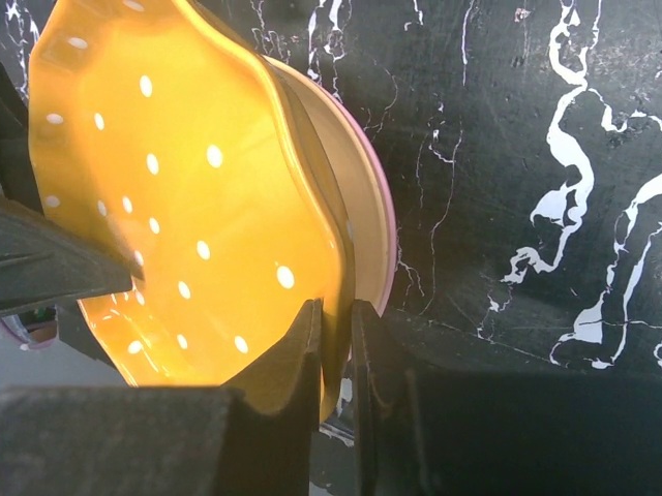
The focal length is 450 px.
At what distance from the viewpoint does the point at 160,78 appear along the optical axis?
0.166 m

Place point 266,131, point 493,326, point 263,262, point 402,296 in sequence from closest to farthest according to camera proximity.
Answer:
1. point 266,131
2. point 263,262
3. point 493,326
4. point 402,296

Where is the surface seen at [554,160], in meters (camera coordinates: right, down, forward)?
(0.107, -0.042, 0.209)

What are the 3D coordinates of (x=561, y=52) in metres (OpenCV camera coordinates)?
(0.105, -0.089, 0.200)

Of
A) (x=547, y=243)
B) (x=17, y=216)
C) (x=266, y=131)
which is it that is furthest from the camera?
(x=547, y=243)

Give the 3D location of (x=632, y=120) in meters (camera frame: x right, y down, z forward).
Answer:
(0.132, -0.056, 0.191)

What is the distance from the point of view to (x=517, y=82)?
0.212 m

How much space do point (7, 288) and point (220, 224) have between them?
0.108 metres

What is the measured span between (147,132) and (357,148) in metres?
0.088

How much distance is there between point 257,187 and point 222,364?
3.51 inches

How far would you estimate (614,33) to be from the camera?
18.8cm

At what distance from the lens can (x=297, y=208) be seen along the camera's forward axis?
0.489 feet

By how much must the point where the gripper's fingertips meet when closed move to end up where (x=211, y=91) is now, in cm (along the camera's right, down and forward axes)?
(-4.4, -7.4, 0.5)

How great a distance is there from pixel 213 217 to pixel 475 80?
0.145m

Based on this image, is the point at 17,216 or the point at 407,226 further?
the point at 407,226

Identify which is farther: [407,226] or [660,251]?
[407,226]

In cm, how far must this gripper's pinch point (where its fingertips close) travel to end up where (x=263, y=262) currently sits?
3.6

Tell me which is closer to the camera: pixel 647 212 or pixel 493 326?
pixel 647 212

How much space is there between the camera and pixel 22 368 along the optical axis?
53.9 centimetres

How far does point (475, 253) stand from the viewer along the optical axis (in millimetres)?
237

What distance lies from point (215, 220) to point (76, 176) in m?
0.089

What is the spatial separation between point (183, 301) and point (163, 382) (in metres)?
0.054

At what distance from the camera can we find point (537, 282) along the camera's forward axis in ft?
0.734

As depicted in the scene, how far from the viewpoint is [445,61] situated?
22.7 centimetres

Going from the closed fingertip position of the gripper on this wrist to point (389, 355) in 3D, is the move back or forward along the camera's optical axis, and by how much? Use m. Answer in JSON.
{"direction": "back", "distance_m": 0.055}

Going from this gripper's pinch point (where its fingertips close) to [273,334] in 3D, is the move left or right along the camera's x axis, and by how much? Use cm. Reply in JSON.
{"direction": "left", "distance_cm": 2.5}

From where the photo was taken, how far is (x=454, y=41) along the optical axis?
0.732ft
